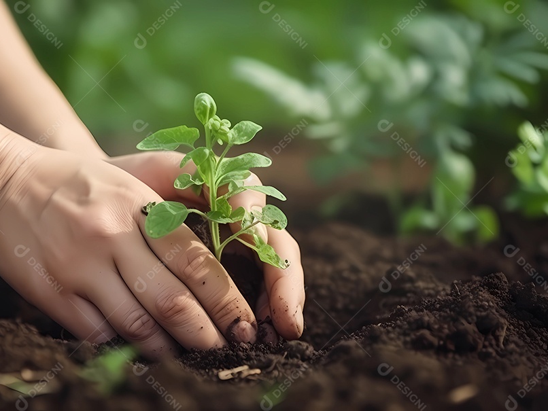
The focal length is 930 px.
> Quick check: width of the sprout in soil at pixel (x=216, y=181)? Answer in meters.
0.084 meters.
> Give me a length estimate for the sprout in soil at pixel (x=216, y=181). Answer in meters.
0.118 meters.
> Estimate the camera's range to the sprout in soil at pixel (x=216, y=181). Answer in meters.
0.587 meters.
